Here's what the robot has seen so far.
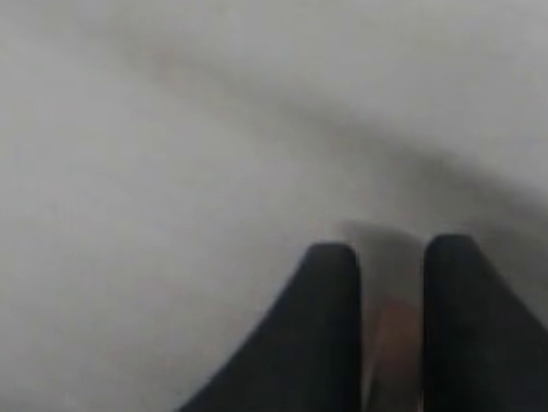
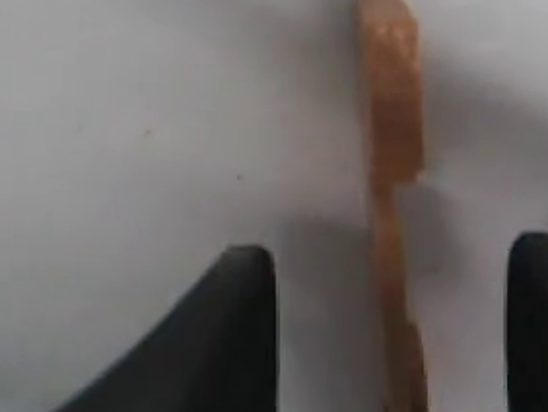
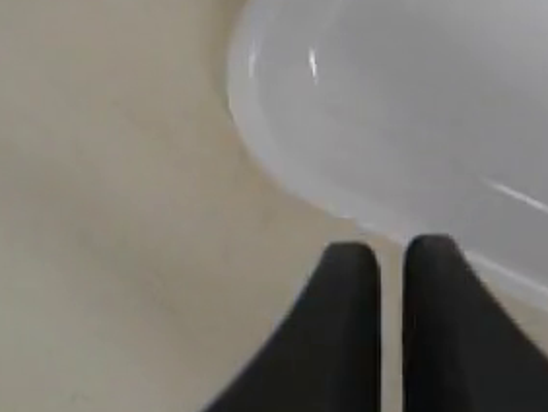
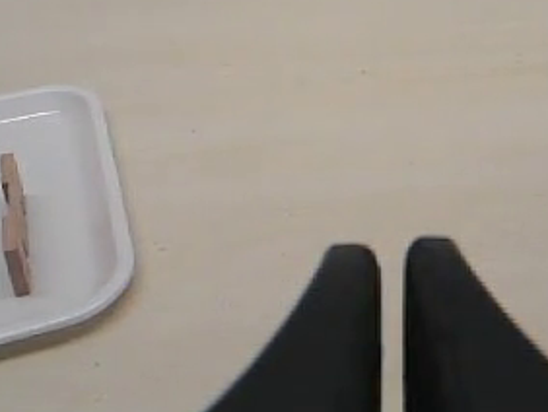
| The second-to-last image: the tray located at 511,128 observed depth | 8 inches |
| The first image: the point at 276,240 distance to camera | 5 inches |
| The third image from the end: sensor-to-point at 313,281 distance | 6 inches |
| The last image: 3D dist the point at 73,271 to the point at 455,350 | 15 inches |
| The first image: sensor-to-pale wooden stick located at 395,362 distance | 5 inches |
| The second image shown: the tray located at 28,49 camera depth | 5 inches |
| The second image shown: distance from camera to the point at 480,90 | 5 inches |
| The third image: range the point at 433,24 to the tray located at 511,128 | 1 inch |
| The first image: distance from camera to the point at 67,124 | 6 inches |
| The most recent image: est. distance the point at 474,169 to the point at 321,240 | 4 inches |
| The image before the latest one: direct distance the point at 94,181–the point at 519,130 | 4 inches |
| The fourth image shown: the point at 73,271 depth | 18 inches |
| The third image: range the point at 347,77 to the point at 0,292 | 4 inches |
